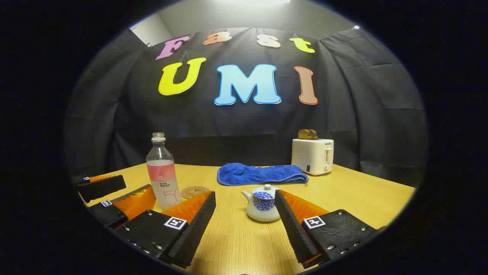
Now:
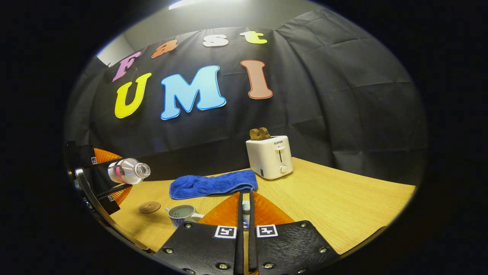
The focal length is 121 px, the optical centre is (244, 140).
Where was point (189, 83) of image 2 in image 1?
[247, 76]
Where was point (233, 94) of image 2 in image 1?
[285, 95]
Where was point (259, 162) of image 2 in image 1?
[307, 159]
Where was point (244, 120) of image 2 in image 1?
[292, 120]
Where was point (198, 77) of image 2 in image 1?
[255, 72]
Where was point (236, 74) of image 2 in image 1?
[288, 77]
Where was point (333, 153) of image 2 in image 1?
[360, 163]
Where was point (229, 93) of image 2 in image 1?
[282, 93]
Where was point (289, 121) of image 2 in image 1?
[328, 129]
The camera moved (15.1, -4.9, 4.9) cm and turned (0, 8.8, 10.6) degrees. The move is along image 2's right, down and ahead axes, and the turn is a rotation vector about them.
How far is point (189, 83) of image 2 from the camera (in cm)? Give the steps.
Same point in image 1: (247, 76)
Lens distortion: too large to triangulate
Estimated depth ~ 57.5 cm
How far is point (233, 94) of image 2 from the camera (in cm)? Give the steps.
Same point in image 1: (285, 95)
Lens distortion: too large to triangulate
Estimated depth ~ 62.9 cm
